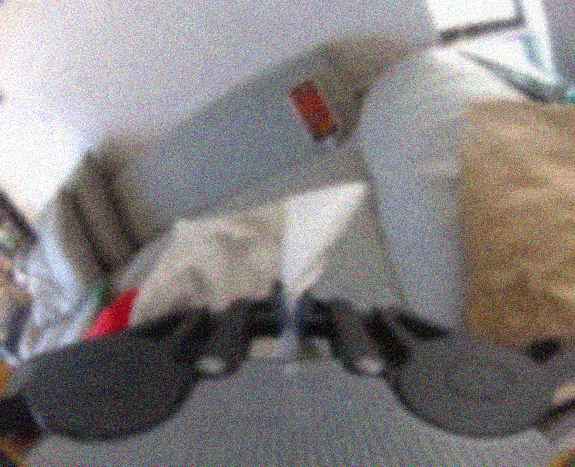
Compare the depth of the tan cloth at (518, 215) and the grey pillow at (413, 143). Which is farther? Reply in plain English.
The grey pillow, by depth.
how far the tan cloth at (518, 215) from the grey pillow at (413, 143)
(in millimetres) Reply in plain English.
Best guess: 238 millimeters.
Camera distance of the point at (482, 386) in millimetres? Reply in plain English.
Maybe 42 millimeters.
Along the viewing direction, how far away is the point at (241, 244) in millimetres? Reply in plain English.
165 millimeters.
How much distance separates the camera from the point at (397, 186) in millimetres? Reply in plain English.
360 millimeters from the camera.
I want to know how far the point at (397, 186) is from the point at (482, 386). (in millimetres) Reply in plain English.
Looks like 347 millimeters.
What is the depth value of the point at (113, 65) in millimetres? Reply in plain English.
The point at (113, 65) sits about 641 millimeters away.
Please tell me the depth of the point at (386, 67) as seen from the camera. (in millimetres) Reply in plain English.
650 millimeters or so.
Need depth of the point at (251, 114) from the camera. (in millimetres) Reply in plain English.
It's about 651 millimeters away.
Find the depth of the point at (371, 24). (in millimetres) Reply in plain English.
The camera is 571 millimeters from the point at (371, 24).
